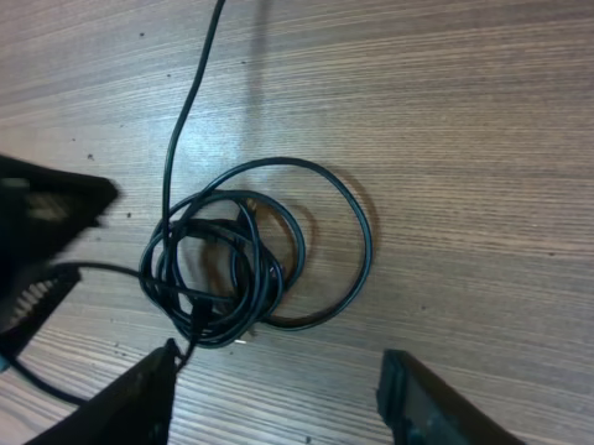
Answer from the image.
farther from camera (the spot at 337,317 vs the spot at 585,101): spot at 337,317
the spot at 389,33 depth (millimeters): 296
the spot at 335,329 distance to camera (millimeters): 313
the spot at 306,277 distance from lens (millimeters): 321
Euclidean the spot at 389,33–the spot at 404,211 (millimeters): 132
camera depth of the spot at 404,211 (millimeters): 294
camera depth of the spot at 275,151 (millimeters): 329
